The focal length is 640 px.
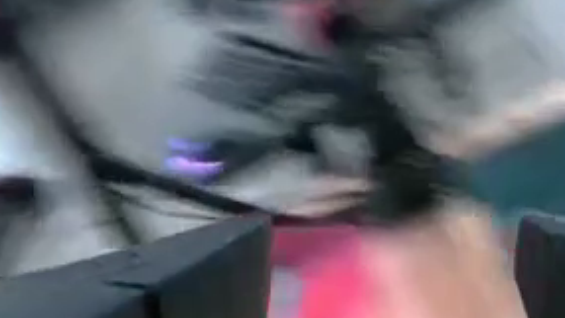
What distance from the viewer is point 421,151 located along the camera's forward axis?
848mm

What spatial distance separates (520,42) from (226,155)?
2468 millimetres

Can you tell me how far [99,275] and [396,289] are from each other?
69.7 cm

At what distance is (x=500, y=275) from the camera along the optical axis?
2.255 feet

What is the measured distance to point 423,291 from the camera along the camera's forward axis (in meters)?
0.715

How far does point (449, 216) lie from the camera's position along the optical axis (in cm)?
81.3

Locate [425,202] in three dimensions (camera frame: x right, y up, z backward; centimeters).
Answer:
(19.4, -5.8, -85.1)

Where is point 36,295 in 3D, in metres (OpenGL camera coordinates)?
(-0.023, -0.013, -0.062)

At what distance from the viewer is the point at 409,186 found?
2.784 ft

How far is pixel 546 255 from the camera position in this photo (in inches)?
3.58

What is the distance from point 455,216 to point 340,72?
0.302 m

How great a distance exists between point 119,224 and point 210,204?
0.402 ft

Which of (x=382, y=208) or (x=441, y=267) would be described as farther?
(x=382, y=208)

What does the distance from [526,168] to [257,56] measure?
0.744 metres

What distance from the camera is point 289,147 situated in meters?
1.165

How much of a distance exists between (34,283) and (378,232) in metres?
0.796

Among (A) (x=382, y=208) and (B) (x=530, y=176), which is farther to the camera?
(A) (x=382, y=208)

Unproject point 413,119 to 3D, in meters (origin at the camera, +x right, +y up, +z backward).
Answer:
(0.173, 0.052, -0.825)

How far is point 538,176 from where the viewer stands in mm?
735

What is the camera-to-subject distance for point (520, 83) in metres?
2.778
